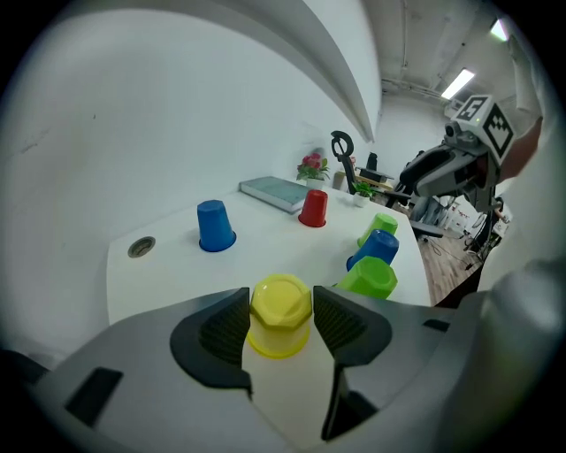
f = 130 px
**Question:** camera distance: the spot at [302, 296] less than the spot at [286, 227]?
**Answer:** Yes

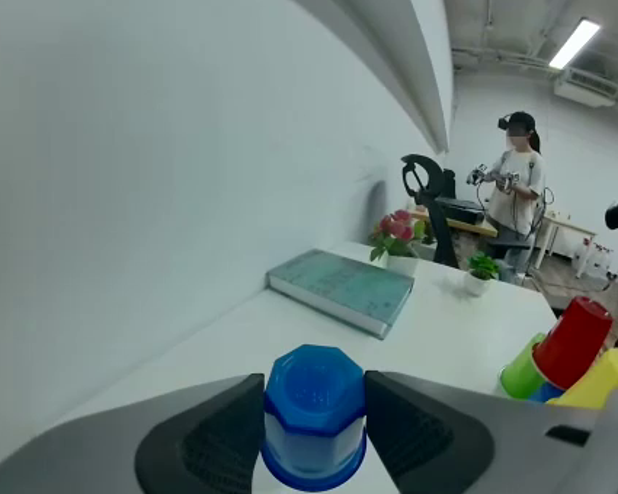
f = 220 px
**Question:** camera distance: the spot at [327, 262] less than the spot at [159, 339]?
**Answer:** No

